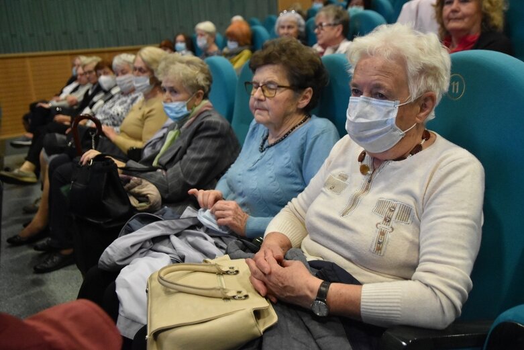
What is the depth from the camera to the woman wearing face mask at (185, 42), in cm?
643.8
